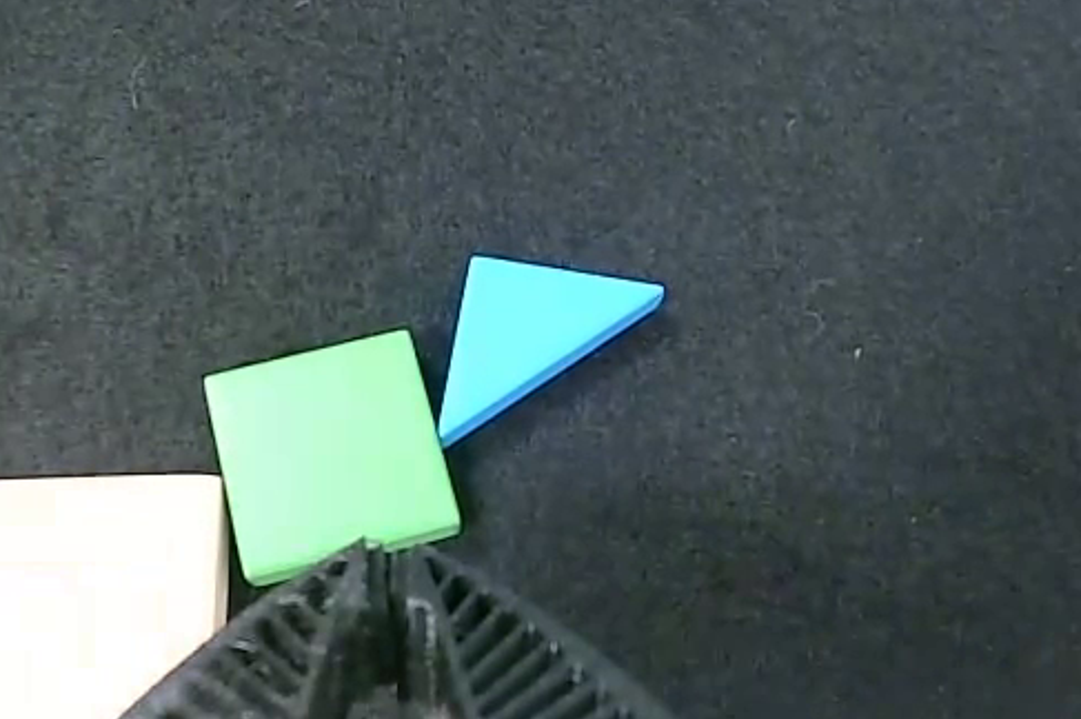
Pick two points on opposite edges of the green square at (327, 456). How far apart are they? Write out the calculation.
True size ≈ 3.5 cm
Endpoints: (226, 482), (434, 430)
Size in the image = √((434 − 226)² + (482 − 430)²) = 214 px
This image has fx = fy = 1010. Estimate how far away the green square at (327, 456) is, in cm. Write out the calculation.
Distance = focal length × true size / size in the image = 1010 × 3.5 / 214 = 16.5 cm
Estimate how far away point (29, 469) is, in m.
0.173
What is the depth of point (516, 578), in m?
0.168
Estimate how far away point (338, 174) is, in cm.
19.1
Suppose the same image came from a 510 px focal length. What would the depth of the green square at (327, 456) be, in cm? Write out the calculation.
Distance = focal length × true size / size in the image = 510 × 3.5 / 214 = 8.3 cm
